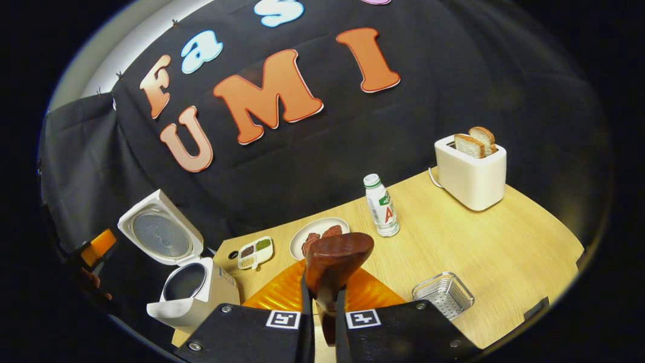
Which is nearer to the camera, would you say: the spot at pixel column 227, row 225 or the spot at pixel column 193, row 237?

spot at pixel column 193, row 237

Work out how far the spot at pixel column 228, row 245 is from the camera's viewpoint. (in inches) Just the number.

32.6

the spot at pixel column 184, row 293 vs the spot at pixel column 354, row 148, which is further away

spot at pixel column 354, row 148

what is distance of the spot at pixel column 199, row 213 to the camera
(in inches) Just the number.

39.7

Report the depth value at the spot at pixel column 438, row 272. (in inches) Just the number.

12.2

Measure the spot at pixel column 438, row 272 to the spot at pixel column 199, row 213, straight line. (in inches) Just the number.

48.0

